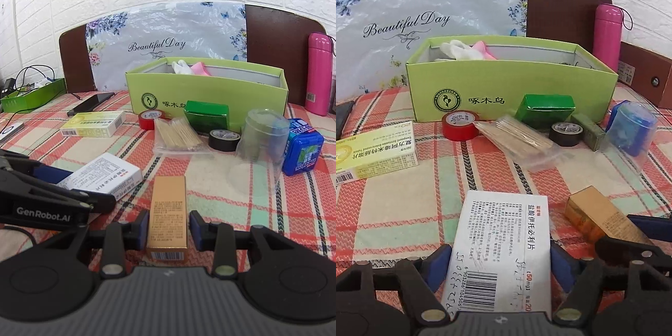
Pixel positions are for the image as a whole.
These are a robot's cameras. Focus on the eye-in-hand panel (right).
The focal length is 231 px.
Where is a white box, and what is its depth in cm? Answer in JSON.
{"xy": [504, 248], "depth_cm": 14.3}
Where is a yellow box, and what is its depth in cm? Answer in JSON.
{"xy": [370, 155], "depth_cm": 21.6}
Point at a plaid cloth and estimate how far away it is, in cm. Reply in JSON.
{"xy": [348, 224], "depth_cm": 17.8}
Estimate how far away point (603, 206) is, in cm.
17.9
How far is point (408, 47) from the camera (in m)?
0.363
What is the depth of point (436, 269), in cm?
11.6
